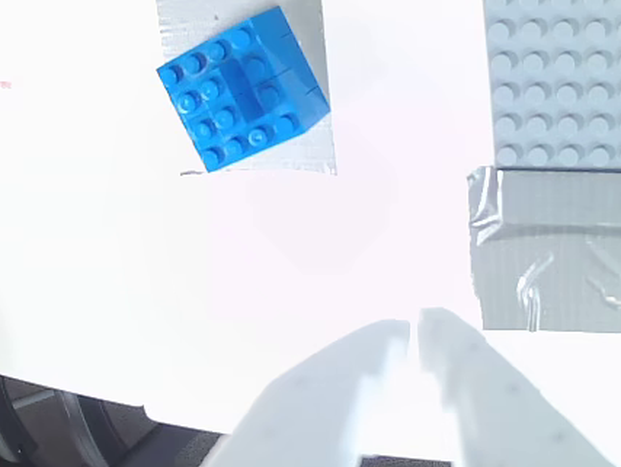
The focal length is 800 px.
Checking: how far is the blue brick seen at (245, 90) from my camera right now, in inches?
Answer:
Its depth is about 7.7 inches.
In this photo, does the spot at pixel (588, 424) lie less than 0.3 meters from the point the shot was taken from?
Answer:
yes
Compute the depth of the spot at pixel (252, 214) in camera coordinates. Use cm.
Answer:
The camera is 23.8 centimeters from the spot at pixel (252, 214).
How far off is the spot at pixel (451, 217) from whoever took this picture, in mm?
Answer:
The depth is 214 millimeters.
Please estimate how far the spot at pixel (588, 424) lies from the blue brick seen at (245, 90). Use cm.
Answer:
I get 14.3 centimeters.
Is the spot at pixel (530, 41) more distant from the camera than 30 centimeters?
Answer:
no
